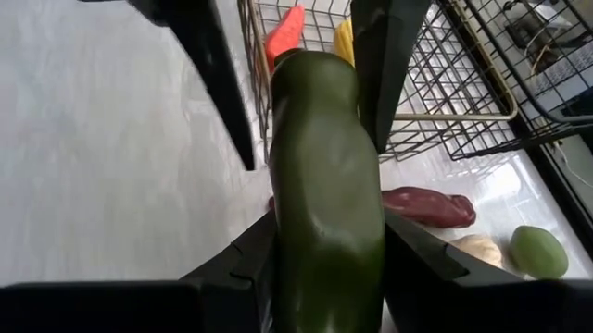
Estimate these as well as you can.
Where should a robot be, right or left of the small green fruit at (538, 252), to pull it away from the side edge of the picture it's nearest?
[1] right
[2] left
[2]
If the green pepper at (324, 162) stays put and the small green fruit at (538, 252) is nudged so they touch, which way is the small green fruit at (538, 252) nudged, left or right, as the camera sees it?
[1] left
[2] right
[1]
To get the small green fruit at (538, 252) sharp after focusing on the green pepper at (324, 162), would the focus have to move farther out?
[1] yes
[2] no
[1]
